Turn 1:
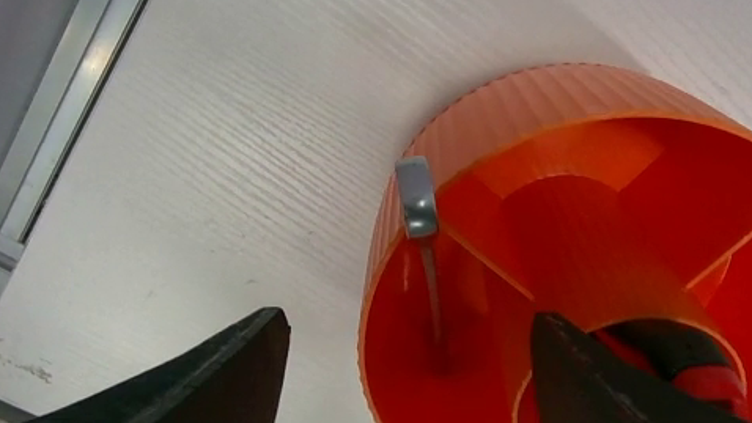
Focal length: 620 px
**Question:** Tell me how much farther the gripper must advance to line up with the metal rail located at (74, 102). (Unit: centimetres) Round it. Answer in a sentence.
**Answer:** Along where the gripper points, the separation between its tips and the metal rail located at (74, 102) is 12 cm.

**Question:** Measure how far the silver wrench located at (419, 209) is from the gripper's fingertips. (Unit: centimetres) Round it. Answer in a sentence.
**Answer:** From the end effector fingertips to the silver wrench located at (419, 209) it is 3 cm.

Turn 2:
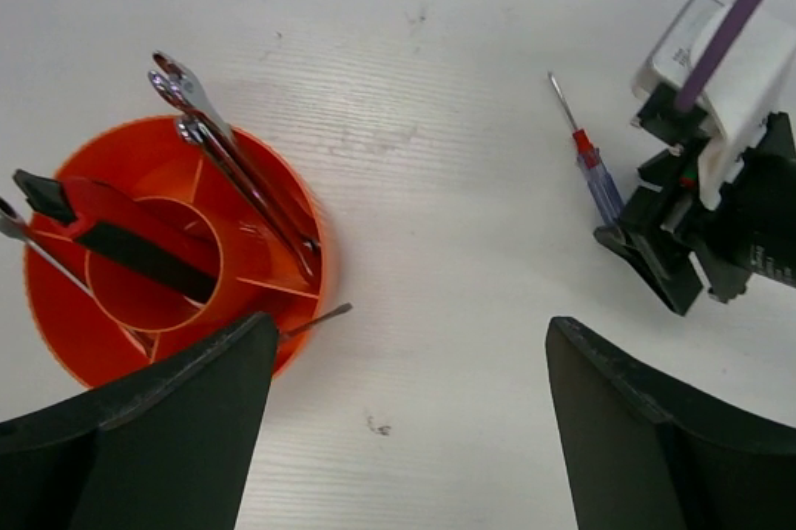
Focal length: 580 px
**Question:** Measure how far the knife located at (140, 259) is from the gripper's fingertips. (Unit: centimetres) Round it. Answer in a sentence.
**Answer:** The knife located at (140, 259) sits 15 cm from the gripper's fingertips.

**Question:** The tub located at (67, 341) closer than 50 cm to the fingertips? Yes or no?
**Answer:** Yes.

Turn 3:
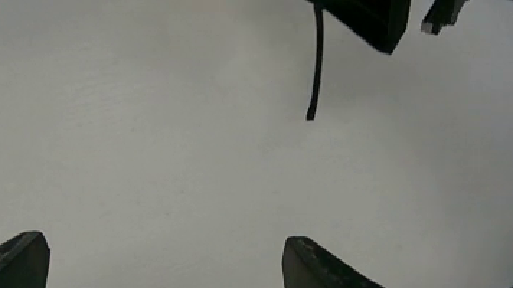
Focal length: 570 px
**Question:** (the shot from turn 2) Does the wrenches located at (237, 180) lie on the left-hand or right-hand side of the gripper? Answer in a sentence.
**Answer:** With the gripper as reference, the wrenches located at (237, 180) sits to the left.

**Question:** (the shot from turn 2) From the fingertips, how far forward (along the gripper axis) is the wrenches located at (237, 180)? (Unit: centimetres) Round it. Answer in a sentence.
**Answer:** Along where the gripper points, the separation between its tips and the wrenches located at (237, 180) is 13 cm.

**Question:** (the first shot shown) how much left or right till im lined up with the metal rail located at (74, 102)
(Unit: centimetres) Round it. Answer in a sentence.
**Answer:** Laterally, the metal rail located at (74, 102) lies away from the gripper tips by 14 cm left.

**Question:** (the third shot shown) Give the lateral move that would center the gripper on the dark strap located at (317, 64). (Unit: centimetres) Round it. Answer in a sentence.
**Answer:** The left/right displacement of the dark strap located at (317, 64) relative to the tool tip is 11 cm right.

